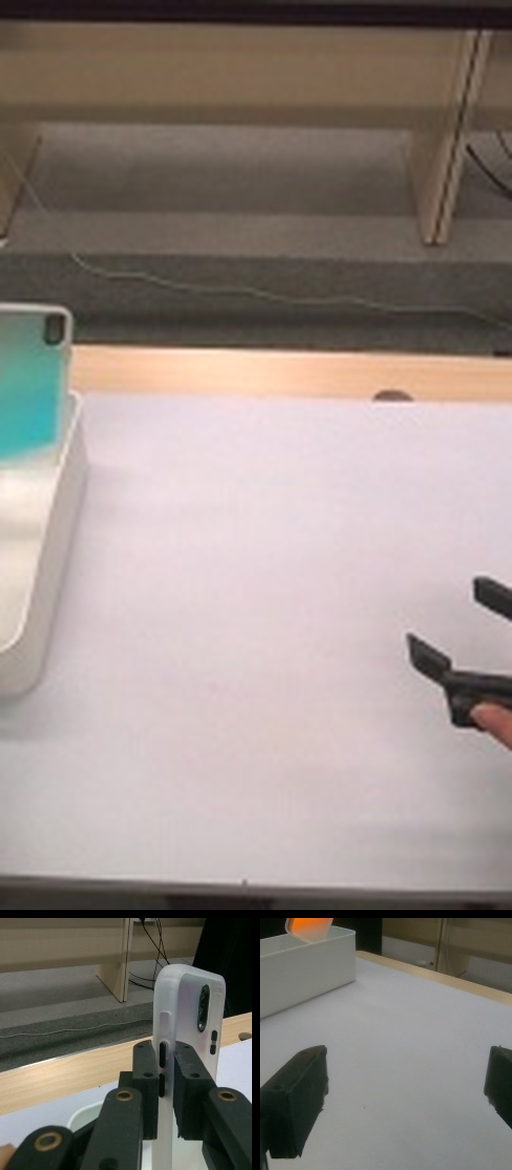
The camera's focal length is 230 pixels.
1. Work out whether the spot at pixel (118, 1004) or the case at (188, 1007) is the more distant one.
spot at pixel (118, 1004)
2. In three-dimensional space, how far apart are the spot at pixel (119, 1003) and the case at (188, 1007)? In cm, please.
173
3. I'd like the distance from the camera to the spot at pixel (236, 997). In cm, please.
136
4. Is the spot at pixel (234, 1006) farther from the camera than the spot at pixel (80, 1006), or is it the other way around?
spot at pixel (80, 1006)
